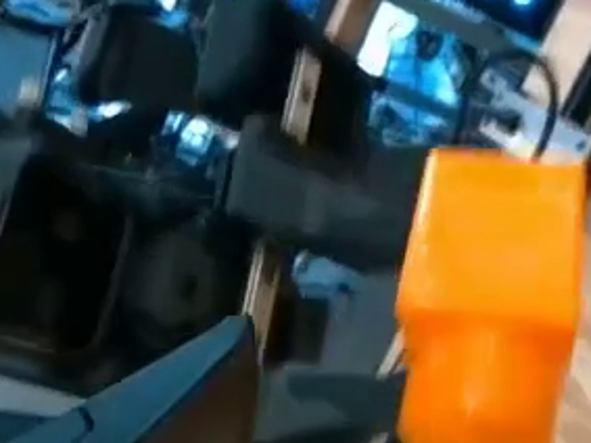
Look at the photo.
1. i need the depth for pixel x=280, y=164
Roughly 17.9 cm.
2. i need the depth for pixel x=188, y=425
Roughly 8.0 cm.
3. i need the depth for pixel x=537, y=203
Roughly 12.0 cm.
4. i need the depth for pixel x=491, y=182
Roughly 12.5 cm.
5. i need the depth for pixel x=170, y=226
Roughly 19.4 cm.
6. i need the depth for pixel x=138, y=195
Roughly 19.5 cm.
